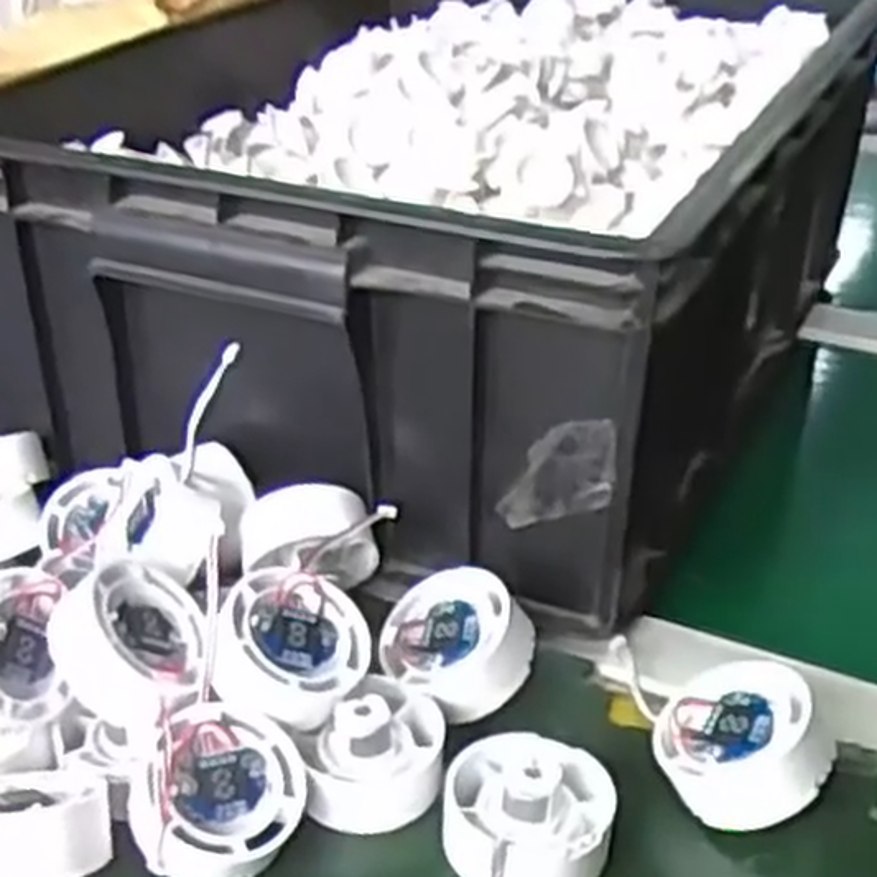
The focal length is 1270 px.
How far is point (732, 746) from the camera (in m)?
0.42
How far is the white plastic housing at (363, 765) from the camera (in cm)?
43.9
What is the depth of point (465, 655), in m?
0.47
